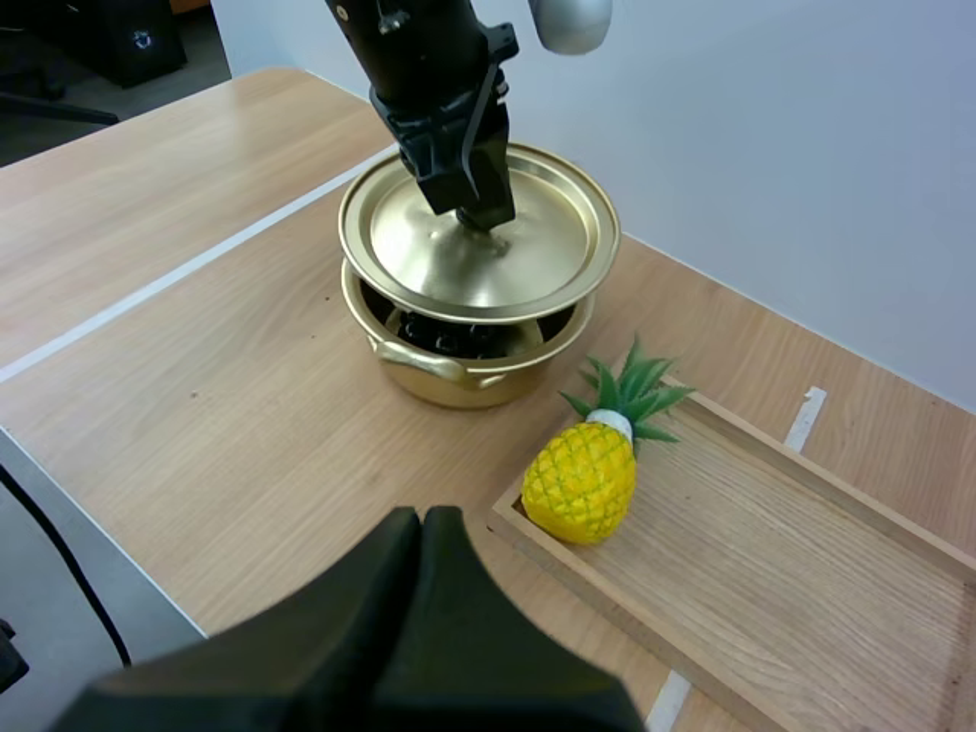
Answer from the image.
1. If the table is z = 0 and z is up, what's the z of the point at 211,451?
0.0 centimeters.
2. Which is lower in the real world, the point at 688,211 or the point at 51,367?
The point at 51,367.
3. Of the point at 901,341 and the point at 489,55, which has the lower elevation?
The point at 901,341.
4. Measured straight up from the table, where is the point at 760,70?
17.0 centimeters.
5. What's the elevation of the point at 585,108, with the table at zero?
9.4 centimeters.
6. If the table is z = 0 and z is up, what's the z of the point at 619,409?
6.0 centimeters.
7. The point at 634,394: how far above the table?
5.9 centimeters.
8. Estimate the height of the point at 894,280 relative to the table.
7.2 centimeters.
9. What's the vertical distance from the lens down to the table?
33.7 centimeters.
